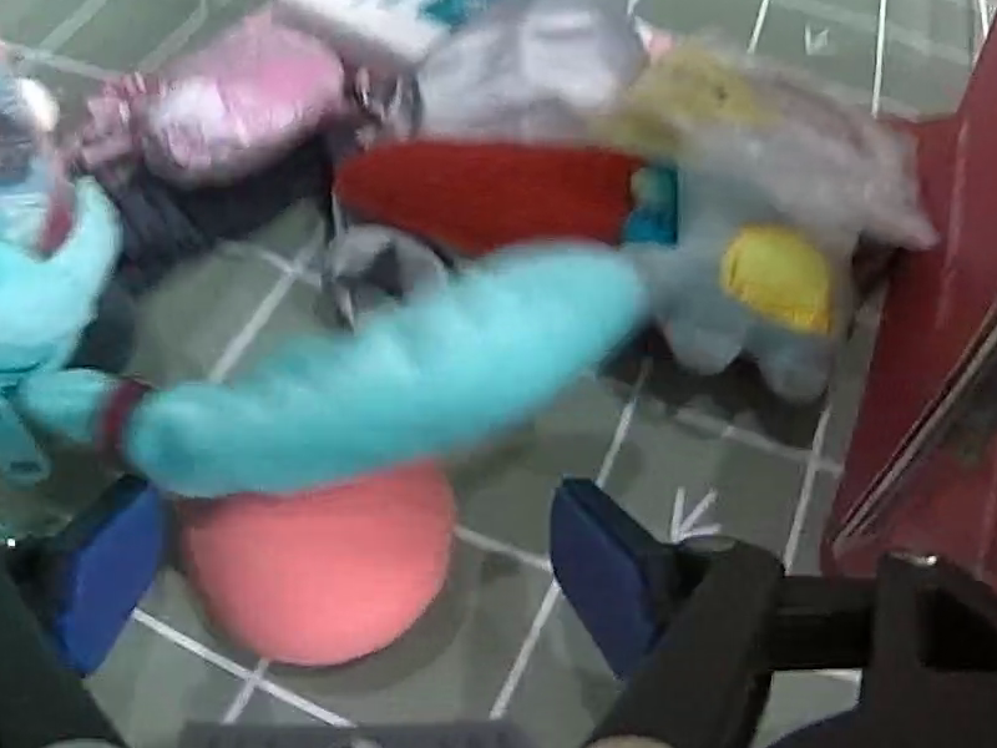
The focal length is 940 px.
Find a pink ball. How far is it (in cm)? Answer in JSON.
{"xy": [314, 579], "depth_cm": 15.6}
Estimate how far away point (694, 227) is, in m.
0.196
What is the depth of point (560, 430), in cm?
21.0
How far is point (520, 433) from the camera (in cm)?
21.0
